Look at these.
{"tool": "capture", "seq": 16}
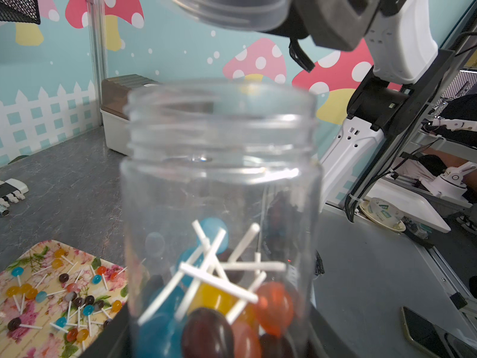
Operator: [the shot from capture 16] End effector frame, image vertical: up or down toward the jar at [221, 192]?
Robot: up
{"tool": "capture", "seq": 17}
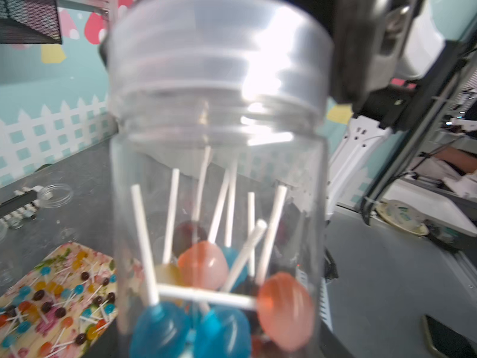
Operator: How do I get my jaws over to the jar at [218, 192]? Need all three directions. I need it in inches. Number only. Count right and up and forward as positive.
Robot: [0.0, 2.2, -0.4]
